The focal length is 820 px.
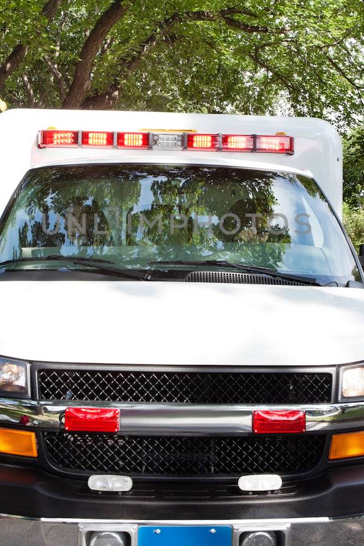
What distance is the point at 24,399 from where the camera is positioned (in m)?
3.20

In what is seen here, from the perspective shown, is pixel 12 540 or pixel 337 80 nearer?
pixel 12 540

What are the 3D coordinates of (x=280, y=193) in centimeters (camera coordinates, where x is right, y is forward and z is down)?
(57, 479, -47)

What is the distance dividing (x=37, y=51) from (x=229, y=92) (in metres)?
9.43

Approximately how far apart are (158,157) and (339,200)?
1404mm

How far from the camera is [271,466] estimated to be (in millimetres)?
3322

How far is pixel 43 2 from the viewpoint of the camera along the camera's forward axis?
52.7 feet

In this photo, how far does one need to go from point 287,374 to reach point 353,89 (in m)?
17.6

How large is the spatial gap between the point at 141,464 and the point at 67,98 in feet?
47.7

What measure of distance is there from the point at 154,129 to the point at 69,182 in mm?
1195

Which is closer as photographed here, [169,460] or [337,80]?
[169,460]

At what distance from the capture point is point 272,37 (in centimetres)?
1931

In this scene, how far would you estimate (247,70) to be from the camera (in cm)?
2342

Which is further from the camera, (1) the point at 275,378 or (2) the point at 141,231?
(2) the point at 141,231

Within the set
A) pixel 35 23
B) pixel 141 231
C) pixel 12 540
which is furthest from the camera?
pixel 35 23

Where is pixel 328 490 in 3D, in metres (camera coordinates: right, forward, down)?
(0.56, 3.23, 0.83)

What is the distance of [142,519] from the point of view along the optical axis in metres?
3.11

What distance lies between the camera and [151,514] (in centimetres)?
312

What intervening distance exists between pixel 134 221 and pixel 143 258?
0.97 ft

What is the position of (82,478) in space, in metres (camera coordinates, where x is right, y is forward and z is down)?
(-0.38, 3.22, 0.79)

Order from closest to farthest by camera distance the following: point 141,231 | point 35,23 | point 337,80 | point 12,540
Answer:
point 12,540
point 141,231
point 35,23
point 337,80

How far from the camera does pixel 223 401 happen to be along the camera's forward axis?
3.26 metres

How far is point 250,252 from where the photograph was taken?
4.41 metres
